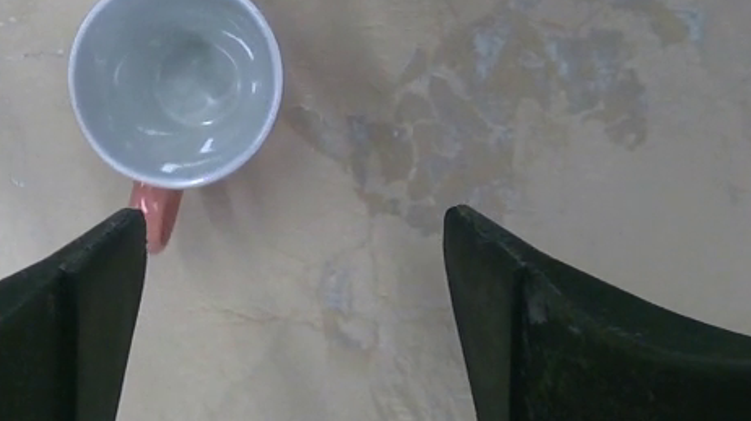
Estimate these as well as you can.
The answer for where the cup is vertically in the image relative to the handle is up.
In the image, the sideways direction away from the cup for the gripper is right.
Looking at the handle, you'd find the gripper off to the right in this shot.
